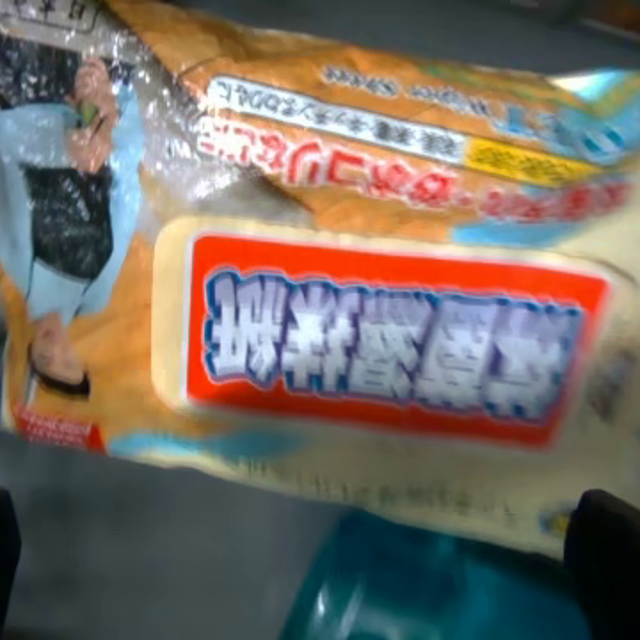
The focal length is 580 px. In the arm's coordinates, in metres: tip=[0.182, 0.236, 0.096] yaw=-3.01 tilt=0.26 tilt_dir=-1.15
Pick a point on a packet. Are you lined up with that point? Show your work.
Packet: at (434, 292)
Spot straight below the gripper: (294, 434)
Gap right in the picture ≈ 0.028 m
Gap up in the picture ≈ 0.035 m
Picture right, in the arm's axes = (cos(yaw), sin(yaw)) = (cos(-3.01), sin(-3.01)) = (-0.991, -0.131)
Picture up, in the arm's axes = (-sin(yaw), cos(yaw)) = (0.131, -0.991)
Move = gap right × picture right + gap up × picture up = 0.028 × (-0.991, -0.131) + 0.035 × (0.131, -0.991) = (-0.023, -0.038) m
Goal = tip + move = (0.182, 0.236) + (-0.023, -0.038) = (0.159, 0.198) m
Distance to move = √((-0.023)² + (-0.038)²) = 0.044 m
Lined up (within 0.02 m)? 0.044 ≥ 0.02, so no
